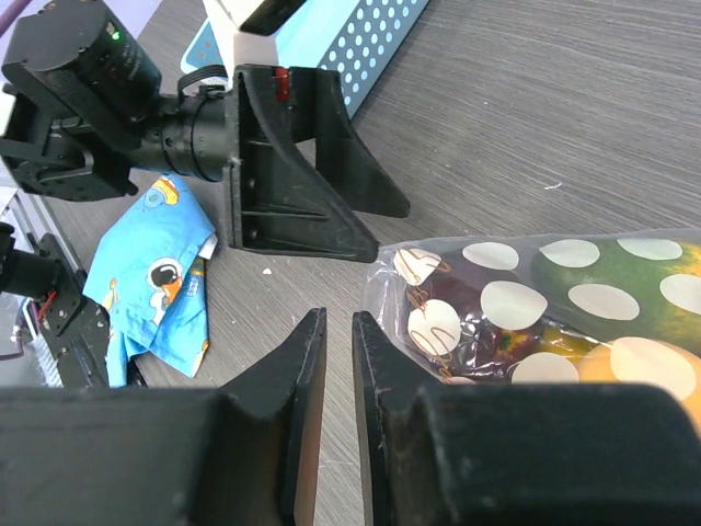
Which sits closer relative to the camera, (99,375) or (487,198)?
(487,198)

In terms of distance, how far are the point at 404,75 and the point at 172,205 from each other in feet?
0.951

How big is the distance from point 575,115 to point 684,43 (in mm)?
82

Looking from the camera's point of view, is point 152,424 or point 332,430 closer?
point 152,424

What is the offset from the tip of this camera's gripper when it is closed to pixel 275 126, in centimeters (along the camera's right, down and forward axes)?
(-3.4, -9.1, 7.4)

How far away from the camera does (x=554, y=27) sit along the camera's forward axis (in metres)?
0.361

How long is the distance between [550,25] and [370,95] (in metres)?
0.171

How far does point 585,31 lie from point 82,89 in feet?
1.215

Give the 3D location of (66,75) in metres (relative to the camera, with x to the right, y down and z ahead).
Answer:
(-0.143, -0.099, 0.218)

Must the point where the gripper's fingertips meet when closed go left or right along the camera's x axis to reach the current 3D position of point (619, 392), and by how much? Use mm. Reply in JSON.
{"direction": "right", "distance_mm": 25}

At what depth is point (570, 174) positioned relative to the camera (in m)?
0.320

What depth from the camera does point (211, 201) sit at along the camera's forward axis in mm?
521

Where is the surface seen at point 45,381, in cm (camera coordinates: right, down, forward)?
(-41.0, 15.6, 58.3)

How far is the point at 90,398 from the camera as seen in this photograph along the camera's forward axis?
1.37 inches

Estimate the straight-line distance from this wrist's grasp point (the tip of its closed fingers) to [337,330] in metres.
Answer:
0.235

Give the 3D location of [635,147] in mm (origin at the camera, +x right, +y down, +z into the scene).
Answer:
(207, -86, 303)

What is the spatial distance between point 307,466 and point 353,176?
0.838ft

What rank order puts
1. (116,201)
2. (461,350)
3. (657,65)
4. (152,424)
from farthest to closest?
(116,201)
(657,65)
(461,350)
(152,424)

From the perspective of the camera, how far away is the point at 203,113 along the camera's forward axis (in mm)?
270

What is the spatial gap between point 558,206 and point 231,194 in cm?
23.5

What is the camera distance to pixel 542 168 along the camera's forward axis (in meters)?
0.332

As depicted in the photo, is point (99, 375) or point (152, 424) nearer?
point (152, 424)

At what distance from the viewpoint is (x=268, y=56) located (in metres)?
0.259

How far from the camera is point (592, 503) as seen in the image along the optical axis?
0.097 feet

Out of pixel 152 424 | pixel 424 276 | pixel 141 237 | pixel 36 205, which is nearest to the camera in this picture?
pixel 152 424

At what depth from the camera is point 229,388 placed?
0.083m

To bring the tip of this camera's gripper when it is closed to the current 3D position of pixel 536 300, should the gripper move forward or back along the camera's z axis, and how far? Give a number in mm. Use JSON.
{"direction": "forward", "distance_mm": 53}
